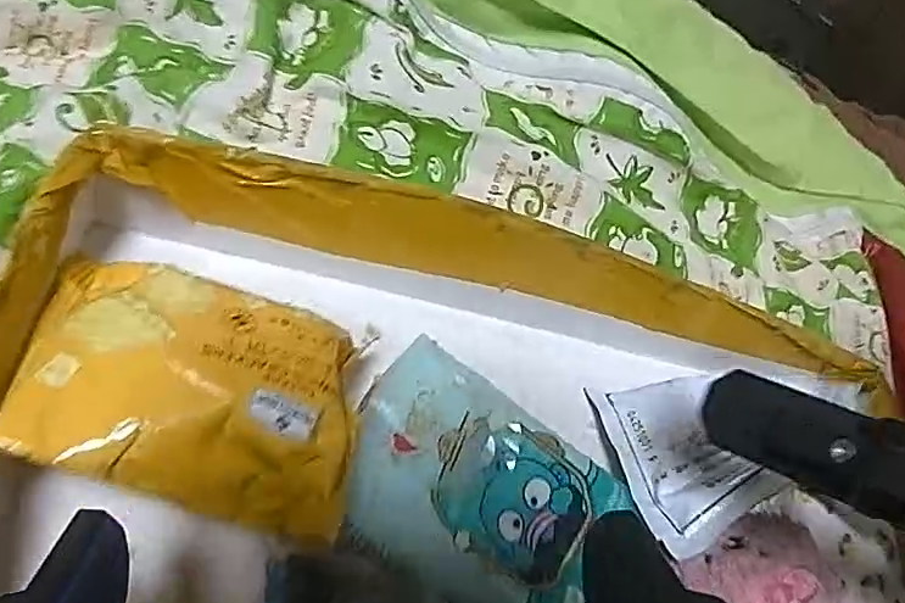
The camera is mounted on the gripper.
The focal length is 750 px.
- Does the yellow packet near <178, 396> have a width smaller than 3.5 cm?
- No
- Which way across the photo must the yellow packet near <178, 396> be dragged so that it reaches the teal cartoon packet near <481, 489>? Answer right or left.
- Right
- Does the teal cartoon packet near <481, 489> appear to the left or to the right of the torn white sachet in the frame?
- Left
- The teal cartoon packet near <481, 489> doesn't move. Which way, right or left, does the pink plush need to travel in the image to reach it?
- Left
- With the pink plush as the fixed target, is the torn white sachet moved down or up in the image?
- Down
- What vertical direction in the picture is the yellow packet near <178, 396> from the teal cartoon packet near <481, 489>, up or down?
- Up
